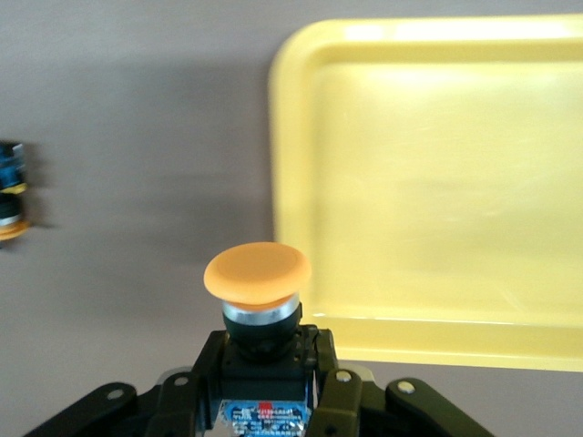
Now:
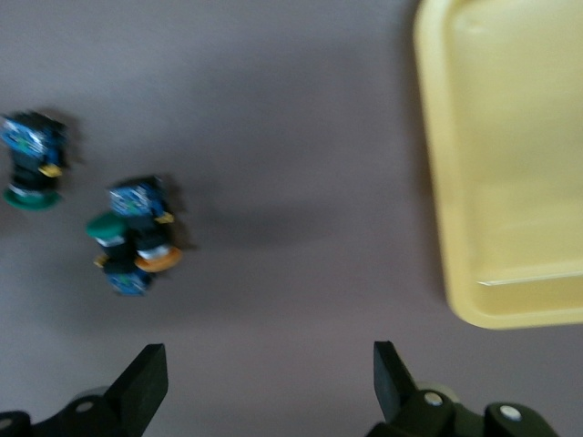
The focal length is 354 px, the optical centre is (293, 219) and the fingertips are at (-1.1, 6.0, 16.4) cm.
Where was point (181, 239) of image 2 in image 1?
[35, 214]
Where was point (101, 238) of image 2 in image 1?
out of view
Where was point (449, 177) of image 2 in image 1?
[290, 209]
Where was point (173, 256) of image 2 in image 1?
[13, 229]
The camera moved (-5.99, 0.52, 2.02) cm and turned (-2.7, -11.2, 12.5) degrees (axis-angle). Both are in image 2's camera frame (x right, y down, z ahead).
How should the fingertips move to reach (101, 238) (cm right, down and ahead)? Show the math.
In image 1: out of view, so can't triangulate
Depth ~ 30.5 cm
Right of the camera ~ -16.7 cm
Down from the camera ~ 1.6 cm
From the fingertips = (right, down, depth) - fingertips = (-16.7, 1.6, 30.5) - (-1.1, 6.0, 16.4) = (-15.6, -4.4, 14.1) cm
Would the fingertips close on that exact spot? no
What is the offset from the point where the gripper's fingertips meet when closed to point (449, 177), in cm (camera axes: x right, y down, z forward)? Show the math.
In image 1: (290, 209)
Lens distortion: small
With the camera's turn undone = (290, 209) rotated by (2.7, 11.2, -12.5) degrees = (356, 185)
Disparity in x = 356 - 449 = -93 px
Pixels from centre = 356 - 293 = 63 px
Depth = (focal length * move right - pixels from centre * move ahead) / disparity = (354 * (-5.99) - 63 * 2.02) / (-93) = (-2120.46 - 127.26) / (-93) = -2247.72 / (-93) = 24.2 cm
Right of the camera = (x - centre x) * depth / focal length = (449 - 293) * 24.2 / 354 = 10.7 cm
Down from the camera = (y - centre y) * depth / focal length = (177 - 219) * 24.2 / 354 = -2.9 cm
From the fingertips = (right, down, depth) - fingertips = (10.7, -2.9, 24.2) - (-1.1, 6.0, 16.4) = (11.8, -8.9, 7.8) cm
Would the fingertips close on that exact spot? no
